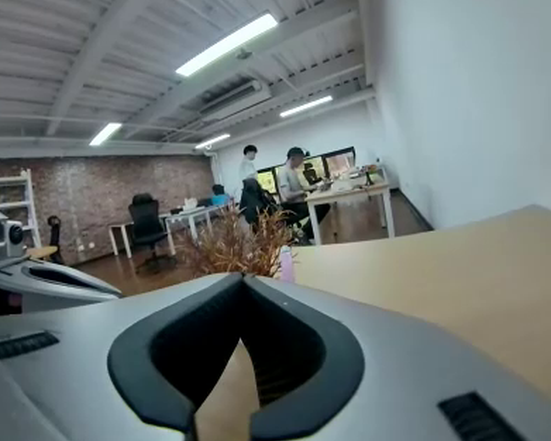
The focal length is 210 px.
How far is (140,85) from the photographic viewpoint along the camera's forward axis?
2.51 m

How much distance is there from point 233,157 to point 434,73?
4.03 meters

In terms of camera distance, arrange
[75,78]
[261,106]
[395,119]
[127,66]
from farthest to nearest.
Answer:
[261,106]
[395,119]
[127,66]
[75,78]

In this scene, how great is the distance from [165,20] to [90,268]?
455.6cm

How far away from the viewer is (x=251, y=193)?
8.596 feet

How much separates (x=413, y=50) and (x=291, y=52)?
88.47 inches

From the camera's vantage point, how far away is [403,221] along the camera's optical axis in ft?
9.38

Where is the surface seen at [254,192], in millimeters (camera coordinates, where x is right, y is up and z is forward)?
(-259, 343, 2621)

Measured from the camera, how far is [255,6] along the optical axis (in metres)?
1.63

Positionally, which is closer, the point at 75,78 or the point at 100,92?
the point at 75,78

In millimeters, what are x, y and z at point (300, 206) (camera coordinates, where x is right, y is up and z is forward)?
(318, 170, 2686)

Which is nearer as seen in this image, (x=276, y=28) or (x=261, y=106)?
(x=276, y=28)

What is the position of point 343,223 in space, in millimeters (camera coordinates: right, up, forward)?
(1100, -68, 3509)

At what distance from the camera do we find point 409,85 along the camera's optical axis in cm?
166.7

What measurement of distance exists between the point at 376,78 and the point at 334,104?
4.453ft

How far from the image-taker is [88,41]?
4.024 feet

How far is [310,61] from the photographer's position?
3.14 metres

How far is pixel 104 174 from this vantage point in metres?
4.07

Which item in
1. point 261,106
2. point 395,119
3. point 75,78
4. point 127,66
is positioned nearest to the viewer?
point 75,78

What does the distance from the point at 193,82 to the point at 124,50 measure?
1171 mm

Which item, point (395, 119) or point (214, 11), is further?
point (395, 119)

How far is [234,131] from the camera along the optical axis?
4.62 meters

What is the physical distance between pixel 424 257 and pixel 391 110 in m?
3.30
